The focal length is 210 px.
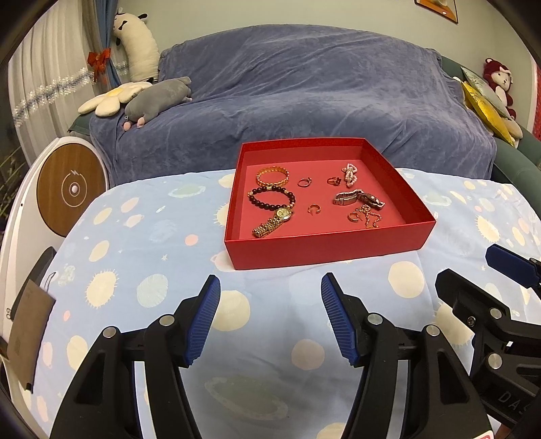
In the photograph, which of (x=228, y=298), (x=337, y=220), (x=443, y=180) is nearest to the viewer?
(x=228, y=298)

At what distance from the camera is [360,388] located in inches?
1.85

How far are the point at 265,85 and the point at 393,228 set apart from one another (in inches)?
42.81

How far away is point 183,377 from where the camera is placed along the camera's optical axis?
0.478 ft

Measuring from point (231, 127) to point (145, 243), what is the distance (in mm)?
648

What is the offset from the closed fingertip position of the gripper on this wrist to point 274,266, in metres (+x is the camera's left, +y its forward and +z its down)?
(-0.003, 0.099, 0.009)

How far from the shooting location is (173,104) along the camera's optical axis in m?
0.93

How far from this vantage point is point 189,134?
0.78 metres

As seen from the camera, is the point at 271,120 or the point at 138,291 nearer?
the point at 138,291

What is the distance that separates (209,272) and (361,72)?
4.144 feet

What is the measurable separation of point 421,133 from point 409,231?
793 millimetres

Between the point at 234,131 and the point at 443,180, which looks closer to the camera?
the point at 443,180

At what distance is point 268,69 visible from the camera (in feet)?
3.02

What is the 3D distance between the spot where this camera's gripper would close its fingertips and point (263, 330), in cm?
8.1

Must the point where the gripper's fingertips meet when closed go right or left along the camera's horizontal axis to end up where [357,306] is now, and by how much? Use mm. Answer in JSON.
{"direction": "right", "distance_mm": 40}

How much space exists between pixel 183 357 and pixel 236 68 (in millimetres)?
1357

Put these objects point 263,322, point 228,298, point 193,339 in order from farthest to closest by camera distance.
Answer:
point 228,298
point 263,322
point 193,339

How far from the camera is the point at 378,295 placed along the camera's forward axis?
0.19 meters

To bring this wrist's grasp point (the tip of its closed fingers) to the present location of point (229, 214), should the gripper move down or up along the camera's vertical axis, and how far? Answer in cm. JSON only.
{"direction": "up", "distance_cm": 4.9}

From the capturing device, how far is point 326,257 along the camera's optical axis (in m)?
0.22

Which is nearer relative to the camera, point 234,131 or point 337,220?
point 337,220

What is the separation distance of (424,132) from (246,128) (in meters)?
0.77

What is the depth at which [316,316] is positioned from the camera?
187 mm

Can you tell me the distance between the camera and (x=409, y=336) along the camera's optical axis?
0.07 metres

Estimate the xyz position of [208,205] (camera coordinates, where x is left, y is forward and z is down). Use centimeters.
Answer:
(10.1, 32.2, -3.5)

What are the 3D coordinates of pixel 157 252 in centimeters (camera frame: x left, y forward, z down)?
(15.8, 25.9, 3.5)

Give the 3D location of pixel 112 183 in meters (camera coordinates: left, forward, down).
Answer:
(0.872, 0.890, -0.243)
